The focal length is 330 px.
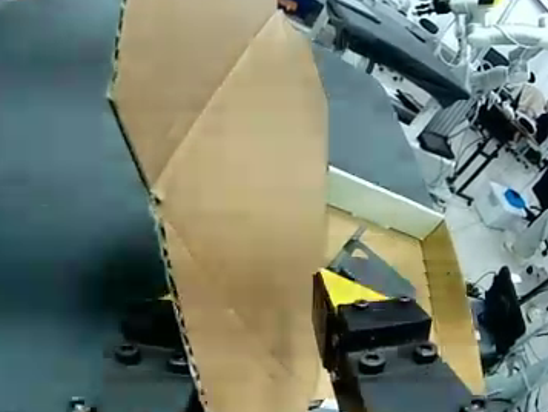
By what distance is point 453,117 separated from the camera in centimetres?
177.4

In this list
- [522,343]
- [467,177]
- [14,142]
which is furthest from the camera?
[467,177]

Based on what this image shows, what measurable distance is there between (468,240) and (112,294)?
7.417ft

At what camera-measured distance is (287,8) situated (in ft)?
11.935

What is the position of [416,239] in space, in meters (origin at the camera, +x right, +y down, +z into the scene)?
(0.150, 0.039, 0.319)

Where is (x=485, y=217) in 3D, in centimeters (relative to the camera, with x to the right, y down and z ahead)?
(165.5, 15.4, 216.6)

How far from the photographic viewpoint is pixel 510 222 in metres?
2.144

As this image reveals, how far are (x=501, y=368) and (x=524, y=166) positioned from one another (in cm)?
467.4

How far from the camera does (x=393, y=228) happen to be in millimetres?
311

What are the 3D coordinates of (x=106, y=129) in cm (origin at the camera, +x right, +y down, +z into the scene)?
(-14.4, -6.1, 24.6)

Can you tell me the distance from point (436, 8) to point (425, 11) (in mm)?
69

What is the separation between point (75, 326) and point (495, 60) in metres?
2.706

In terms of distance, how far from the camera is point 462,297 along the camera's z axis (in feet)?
0.791

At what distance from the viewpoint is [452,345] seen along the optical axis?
0.746 feet

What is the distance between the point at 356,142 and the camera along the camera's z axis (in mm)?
412

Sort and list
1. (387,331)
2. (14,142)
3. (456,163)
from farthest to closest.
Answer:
(456,163)
(14,142)
(387,331)

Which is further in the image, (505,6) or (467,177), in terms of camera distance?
(467,177)

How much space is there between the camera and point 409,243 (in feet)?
1.020

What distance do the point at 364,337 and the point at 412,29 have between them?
4.127 metres

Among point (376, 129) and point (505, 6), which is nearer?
point (376, 129)

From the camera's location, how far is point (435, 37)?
10.357 feet

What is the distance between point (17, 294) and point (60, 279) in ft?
0.101
